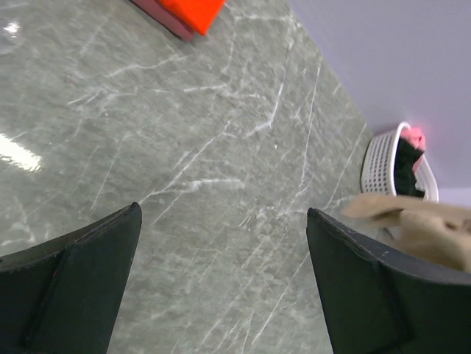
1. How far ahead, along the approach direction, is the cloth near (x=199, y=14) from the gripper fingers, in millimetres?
~303 millimetres.
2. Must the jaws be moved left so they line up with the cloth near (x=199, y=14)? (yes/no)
Yes.
